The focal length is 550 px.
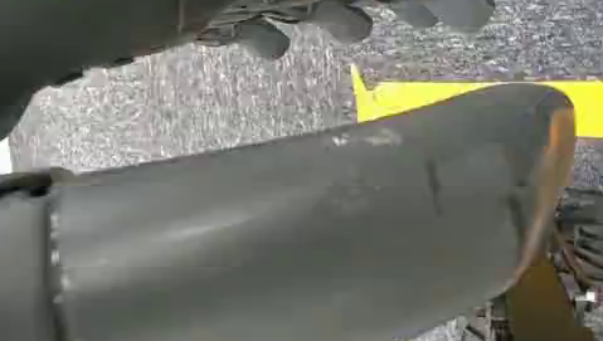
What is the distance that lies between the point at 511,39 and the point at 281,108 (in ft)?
1.268

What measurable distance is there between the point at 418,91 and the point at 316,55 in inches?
7.22

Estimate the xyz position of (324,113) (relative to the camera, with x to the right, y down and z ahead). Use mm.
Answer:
(36, -87, 834)

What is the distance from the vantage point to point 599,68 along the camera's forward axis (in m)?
0.574

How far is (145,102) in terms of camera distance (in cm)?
112.1

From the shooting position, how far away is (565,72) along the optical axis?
0.598m

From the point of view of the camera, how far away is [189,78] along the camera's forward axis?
102.5 cm

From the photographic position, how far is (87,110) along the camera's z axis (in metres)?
1.254

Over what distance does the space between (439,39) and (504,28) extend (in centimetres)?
8.5

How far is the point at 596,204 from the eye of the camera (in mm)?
596

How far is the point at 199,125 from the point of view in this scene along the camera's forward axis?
1031mm

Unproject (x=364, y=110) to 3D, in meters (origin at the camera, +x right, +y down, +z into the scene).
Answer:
(0.092, -0.087, 0.781)

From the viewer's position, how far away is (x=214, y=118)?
1.001 metres

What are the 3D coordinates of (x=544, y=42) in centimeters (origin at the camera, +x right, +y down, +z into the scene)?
(28.1, -14.8, 60.7)

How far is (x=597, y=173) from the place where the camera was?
59.6 cm
